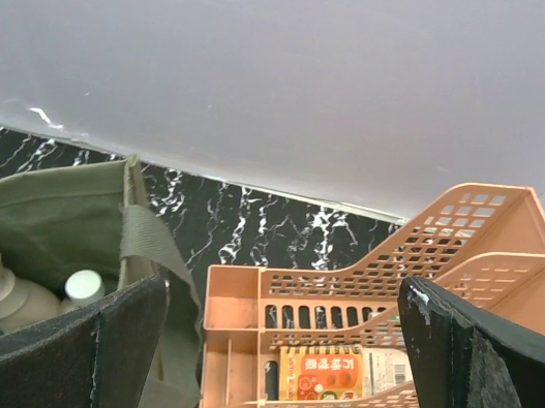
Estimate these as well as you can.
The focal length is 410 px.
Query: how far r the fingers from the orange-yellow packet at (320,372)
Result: About 38.0 centimeters
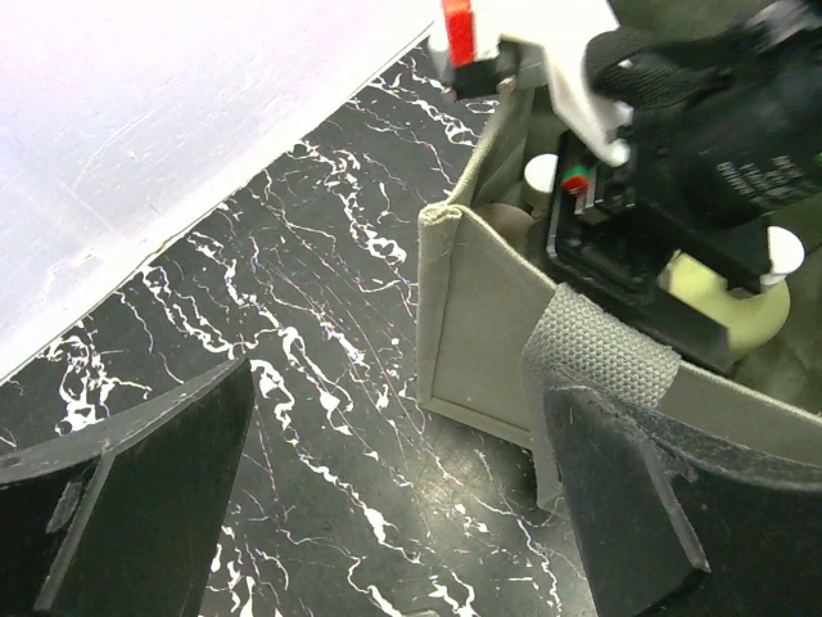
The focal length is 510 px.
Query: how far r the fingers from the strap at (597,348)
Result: About 5.9 centimeters
